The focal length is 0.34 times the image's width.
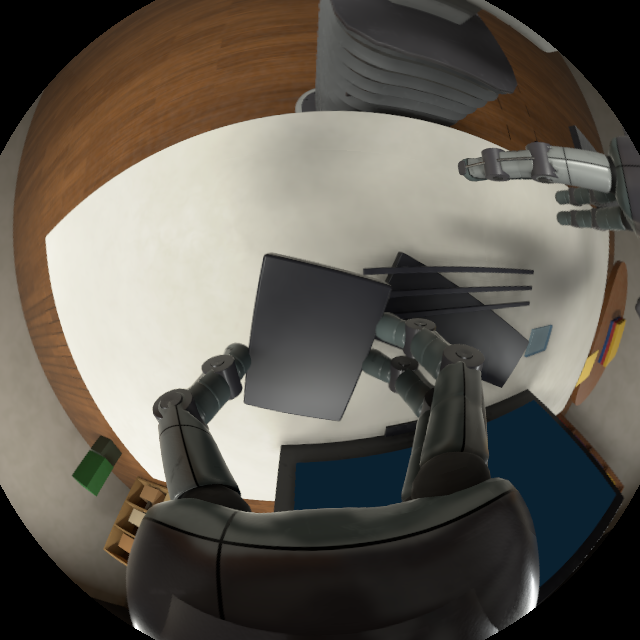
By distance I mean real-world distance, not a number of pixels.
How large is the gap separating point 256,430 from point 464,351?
46.2cm

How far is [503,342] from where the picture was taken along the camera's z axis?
13.86 inches

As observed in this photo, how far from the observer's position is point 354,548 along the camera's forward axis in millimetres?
17

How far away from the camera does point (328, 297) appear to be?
0.111 meters

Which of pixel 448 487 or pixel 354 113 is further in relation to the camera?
pixel 354 113

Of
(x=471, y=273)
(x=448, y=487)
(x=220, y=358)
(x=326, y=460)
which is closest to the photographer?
(x=448, y=487)

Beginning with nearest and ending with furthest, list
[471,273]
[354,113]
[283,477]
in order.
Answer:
1. [354,113]
2. [471,273]
3. [283,477]

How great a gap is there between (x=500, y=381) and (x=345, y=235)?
50.5 cm

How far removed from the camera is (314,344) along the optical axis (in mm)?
120

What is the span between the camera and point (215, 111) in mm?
684

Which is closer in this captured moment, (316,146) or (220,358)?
(220,358)

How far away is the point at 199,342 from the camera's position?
34.2 centimetres

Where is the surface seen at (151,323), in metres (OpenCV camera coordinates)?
(-0.320, 0.007, 0.326)

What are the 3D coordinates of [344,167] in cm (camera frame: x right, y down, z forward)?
(3.5, -21.8, 25.6)

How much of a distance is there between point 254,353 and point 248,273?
0.710 ft

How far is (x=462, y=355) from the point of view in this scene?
68 millimetres

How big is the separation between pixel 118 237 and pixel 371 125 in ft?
1.583

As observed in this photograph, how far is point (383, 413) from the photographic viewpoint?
41.3 cm

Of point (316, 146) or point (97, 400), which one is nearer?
point (316, 146)

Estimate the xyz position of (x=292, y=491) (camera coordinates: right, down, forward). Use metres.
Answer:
(-0.052, 0.327, 0.321)

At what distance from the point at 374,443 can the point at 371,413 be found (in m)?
0.084

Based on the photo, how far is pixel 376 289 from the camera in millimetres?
111

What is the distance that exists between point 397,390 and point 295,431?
389 mm
